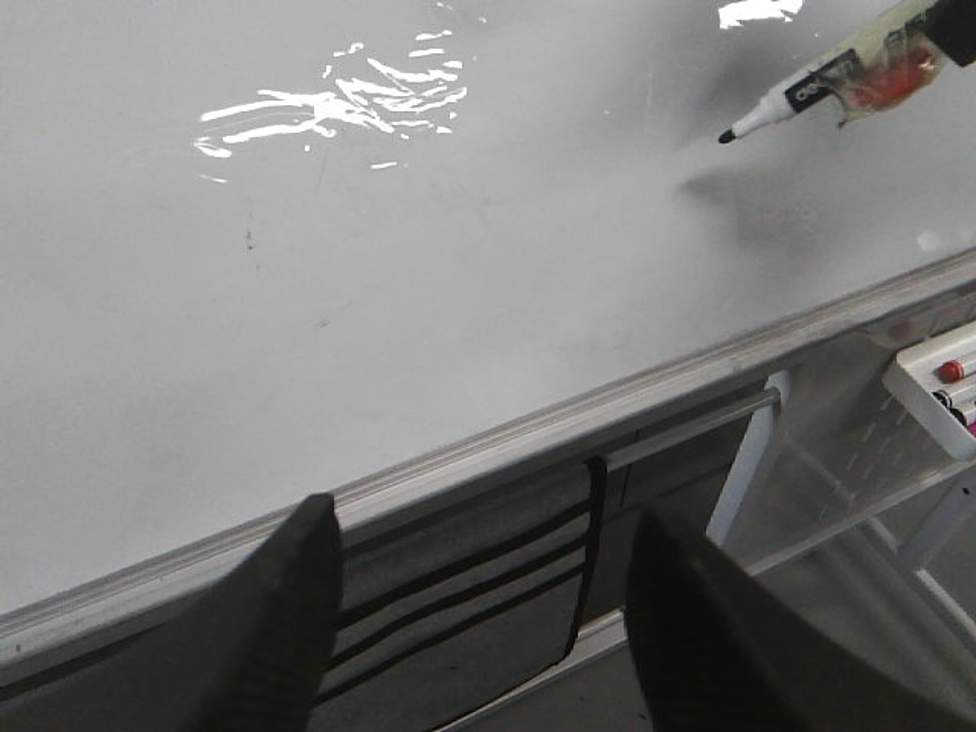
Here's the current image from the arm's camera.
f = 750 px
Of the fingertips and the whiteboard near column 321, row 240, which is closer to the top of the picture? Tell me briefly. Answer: The whiteboard near column 321, row 240 is nearer the top of the picture than the fingertips.
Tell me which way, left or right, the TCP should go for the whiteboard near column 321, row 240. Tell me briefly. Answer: Should be left.
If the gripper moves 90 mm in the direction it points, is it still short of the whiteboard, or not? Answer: yes
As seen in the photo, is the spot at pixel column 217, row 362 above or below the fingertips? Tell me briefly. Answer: The spot at pixel column 217, row 362 appears above the fingertips in the photo.
